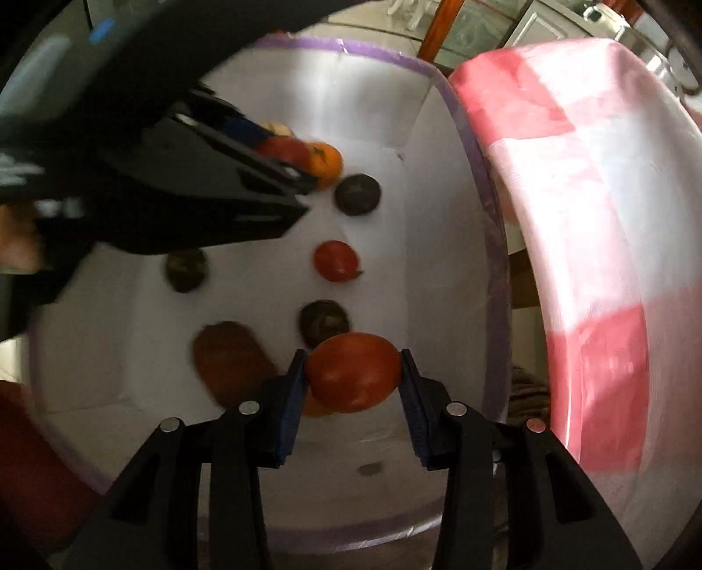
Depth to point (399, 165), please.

around 0.244 meters

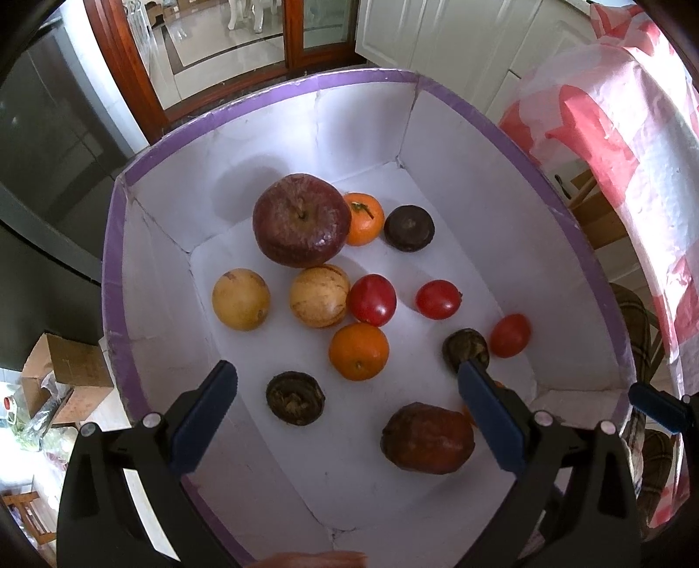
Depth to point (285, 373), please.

around 0.180 meters

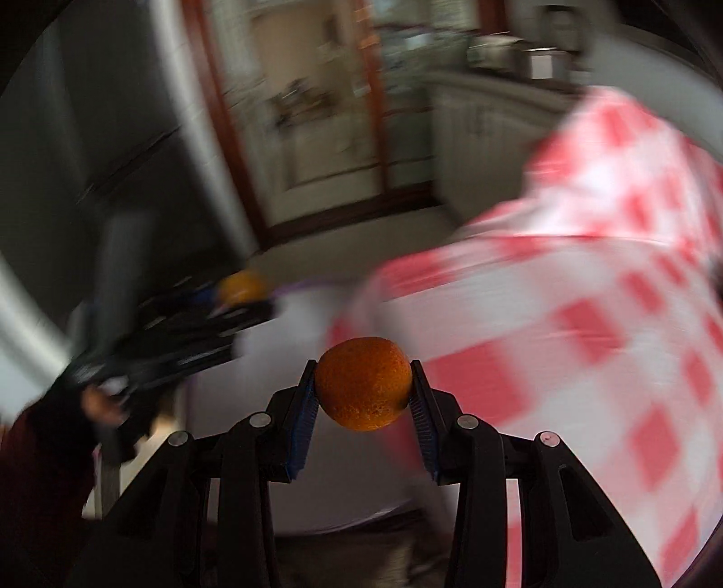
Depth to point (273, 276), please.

around 1.333 meters

